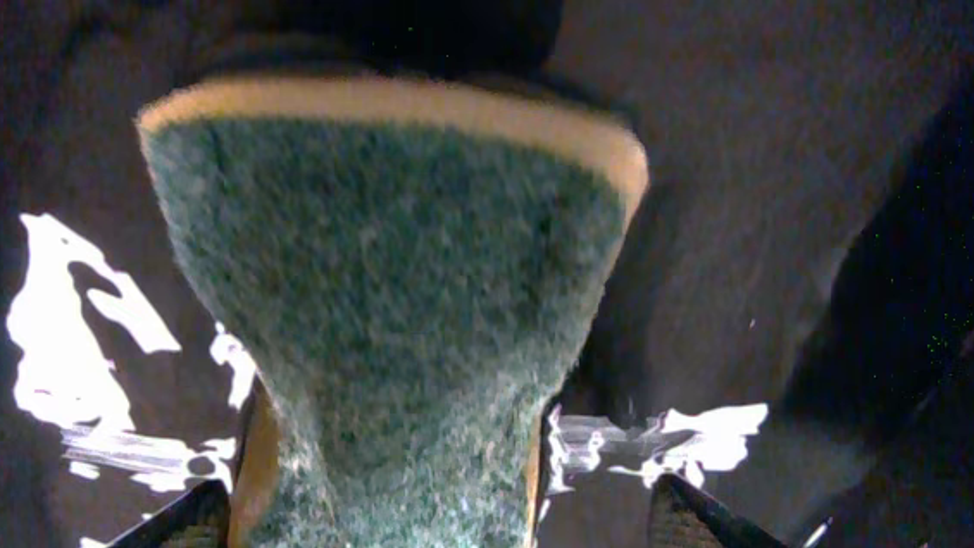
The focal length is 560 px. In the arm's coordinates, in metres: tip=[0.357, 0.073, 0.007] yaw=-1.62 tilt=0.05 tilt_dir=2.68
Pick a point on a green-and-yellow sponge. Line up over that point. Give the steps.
Green-and-yellow sponge: pixel (395, 293)
Going straight down, the gripper lands at: (441, 509)
Gap right in the picture ≈ -0.004 m
Gap up in the picture ≈ 0.049 m
Picture right, in the arm's axes = (cos(yaw), sin(yaw)) = (cos(-1.62), sin(-1.62)) = (-0.049, -0.999)
Picture up, in the arm's axes = (-sin(yaw), cos(yaw)) = (0.999, -0.049)
Move = gap right × picture right + gap up × picture up = -0.004 × (-0.049, -0.999) + 0.049 × (0.999, -0.049) = (0.049, 0.002) m
Goal = tip + move = (0.357, 0.073) + (0.049, 0.002) = (0.406, 0.075) m
Length of the move = √(0.049² + 0.002²) = 0.049 m
Lined up already (within 0.02 m)? 0.049 ≥ 0.02, so no
